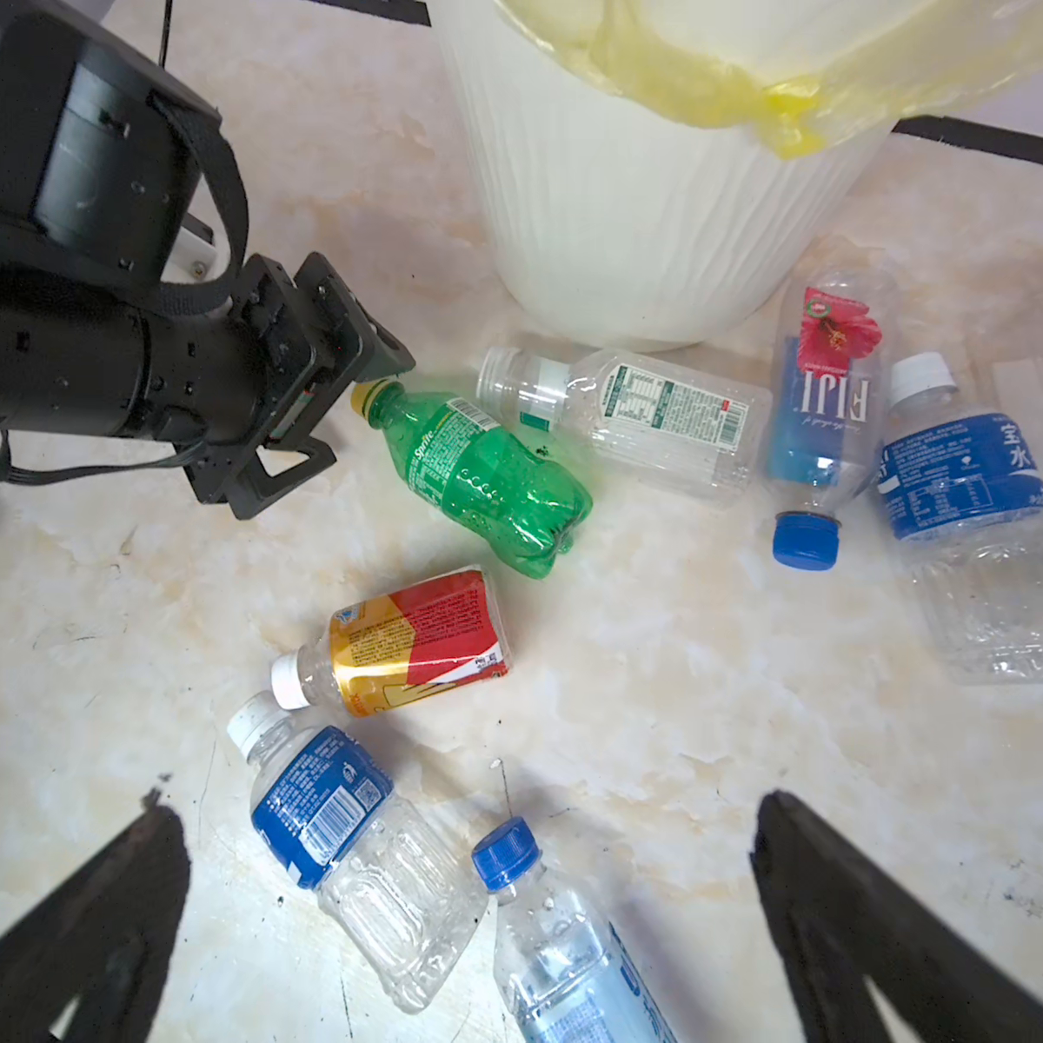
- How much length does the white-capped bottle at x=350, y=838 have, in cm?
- 15.9 cm
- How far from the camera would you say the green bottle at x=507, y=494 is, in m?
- 0.321 m
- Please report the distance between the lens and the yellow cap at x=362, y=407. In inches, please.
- 14.6 in
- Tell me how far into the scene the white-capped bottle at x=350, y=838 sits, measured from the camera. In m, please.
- 0.285 m
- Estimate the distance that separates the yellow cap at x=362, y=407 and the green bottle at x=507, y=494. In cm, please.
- 11.3 cm
